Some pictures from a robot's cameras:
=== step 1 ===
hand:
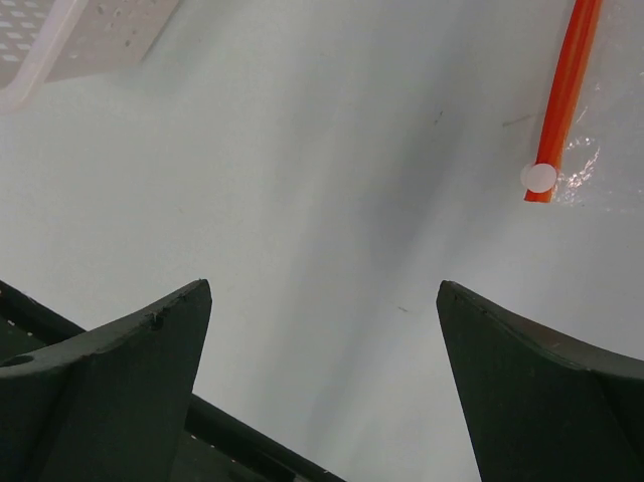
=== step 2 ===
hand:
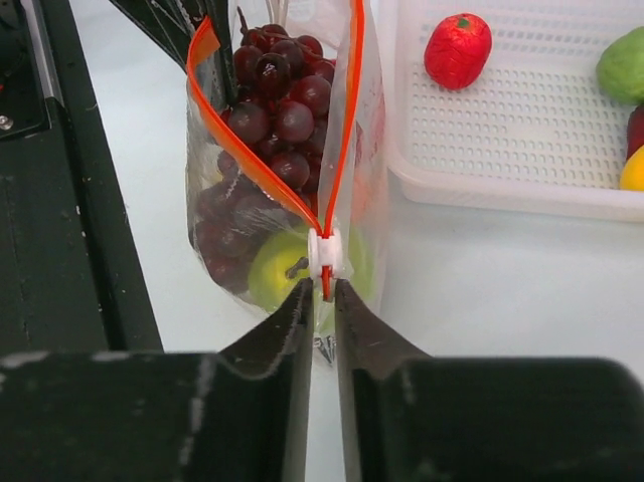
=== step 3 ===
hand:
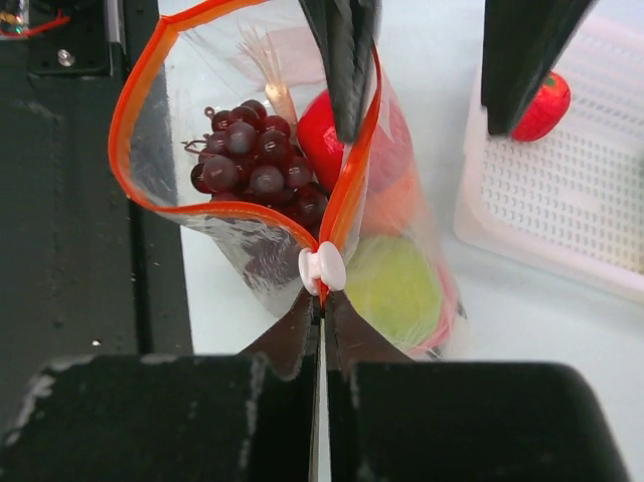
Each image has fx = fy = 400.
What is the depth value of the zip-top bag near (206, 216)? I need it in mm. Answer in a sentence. That's 178 millimeters.
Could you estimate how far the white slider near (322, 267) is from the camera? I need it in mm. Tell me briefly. Depth: 125 millimeters.
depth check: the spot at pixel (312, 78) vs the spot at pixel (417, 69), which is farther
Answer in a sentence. The spot at pixel (417, 69) is further.
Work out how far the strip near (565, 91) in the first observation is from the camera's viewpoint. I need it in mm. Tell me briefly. Around 216 millimeters.
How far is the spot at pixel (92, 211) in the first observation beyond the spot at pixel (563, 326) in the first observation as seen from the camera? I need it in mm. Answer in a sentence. The spot at pixel (92, 211) in the first observation is farther by 99 millimeters.
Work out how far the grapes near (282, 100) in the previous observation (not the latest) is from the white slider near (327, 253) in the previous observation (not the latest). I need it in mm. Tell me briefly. Approximately 90 millimeters.
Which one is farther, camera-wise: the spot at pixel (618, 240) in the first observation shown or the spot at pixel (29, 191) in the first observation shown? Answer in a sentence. The spot at pixel (29, 191) in the first observation shown is the more distant one.
